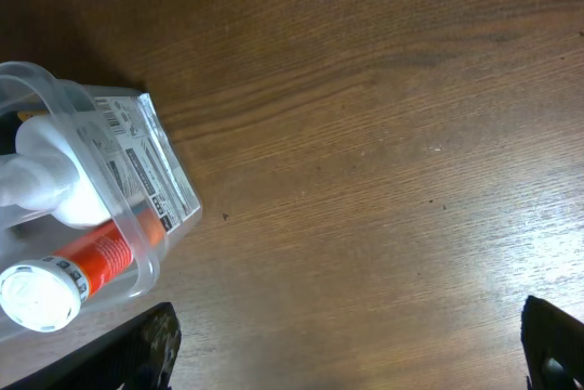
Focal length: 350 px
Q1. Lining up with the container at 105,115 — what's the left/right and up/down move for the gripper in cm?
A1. 13.5 cm to the left, 2.9 cm up

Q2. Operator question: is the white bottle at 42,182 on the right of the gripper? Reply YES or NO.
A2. NO

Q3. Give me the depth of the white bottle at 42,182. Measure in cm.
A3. ~16.4 cm

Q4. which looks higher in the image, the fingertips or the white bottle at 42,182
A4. the white bottle at 42,182

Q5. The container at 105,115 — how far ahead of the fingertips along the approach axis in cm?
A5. ~13.0 cm

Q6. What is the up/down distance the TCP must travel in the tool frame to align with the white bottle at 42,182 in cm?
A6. 0.8 cm up

